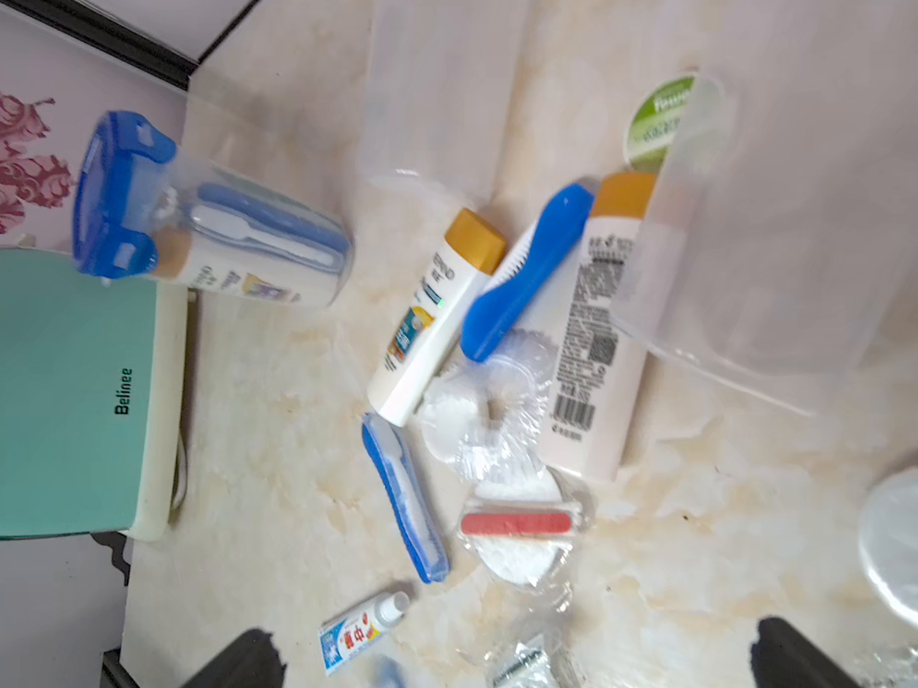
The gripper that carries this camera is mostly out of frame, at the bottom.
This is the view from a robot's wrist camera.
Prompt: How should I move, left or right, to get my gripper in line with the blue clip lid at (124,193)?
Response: left

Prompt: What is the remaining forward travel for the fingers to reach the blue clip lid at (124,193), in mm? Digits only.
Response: 206

